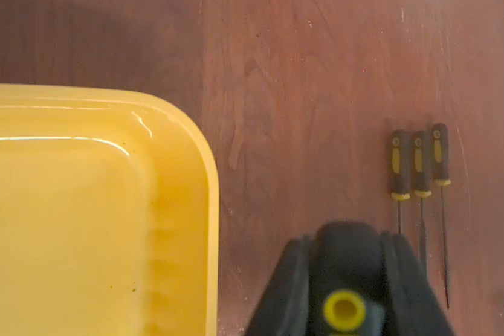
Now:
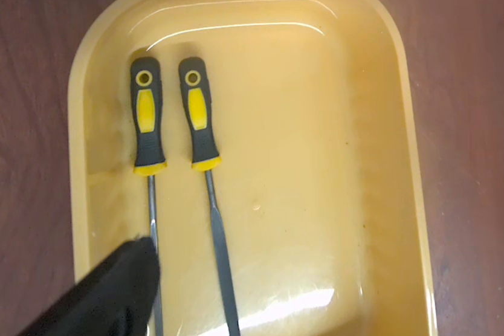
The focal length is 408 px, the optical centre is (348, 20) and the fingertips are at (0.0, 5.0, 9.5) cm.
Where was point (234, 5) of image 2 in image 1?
[11, 113]
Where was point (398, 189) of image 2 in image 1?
out of view
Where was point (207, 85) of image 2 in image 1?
out of view
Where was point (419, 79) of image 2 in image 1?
[233, 205]
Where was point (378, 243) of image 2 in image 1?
out of view
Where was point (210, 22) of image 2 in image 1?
out of view
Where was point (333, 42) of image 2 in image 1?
[139, 164]
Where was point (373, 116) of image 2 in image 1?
[173, 258]
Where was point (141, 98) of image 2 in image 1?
out of view
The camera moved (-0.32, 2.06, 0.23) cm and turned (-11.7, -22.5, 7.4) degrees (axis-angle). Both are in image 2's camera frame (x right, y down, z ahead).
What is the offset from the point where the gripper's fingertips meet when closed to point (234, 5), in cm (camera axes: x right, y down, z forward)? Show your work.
In image 1: (11, 113)
Lens distortion: small, but non-square pixels can throw off triangulation
Depth by eye ≈ 25.0 cm
Right of the camera = (x - centre x) × depth / focal length = (234 - 348) × 25.0 / 408 = -7.0 cm
Down from the camera = (y - centre y) × depth / focal length = (5 - 20) × 25.0 / 408 = -0.9 cm
From the fingertips = (right, down, depth) - fingertips = (-7.0, -0.9, 25.0) - (0.0, 5.0, 9.5) = (-7.0, -5.9, 15.5) cm
Between the fingers? no
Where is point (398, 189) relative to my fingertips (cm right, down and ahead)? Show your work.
In image 1: out of view, so can't triangulate
Depth by eye ≈ 24.2 cm
Right of the camera ≈ 3.0 cm
Down from the camera ≈ 9.4 cm
From the fingertips = (right, down, depth) - fingertips = (3.0, 9.4, 24.2) - (0.0, 5.0, 9.5) = (3.0, 4.4, 14.7) cm
Between the fingers? no
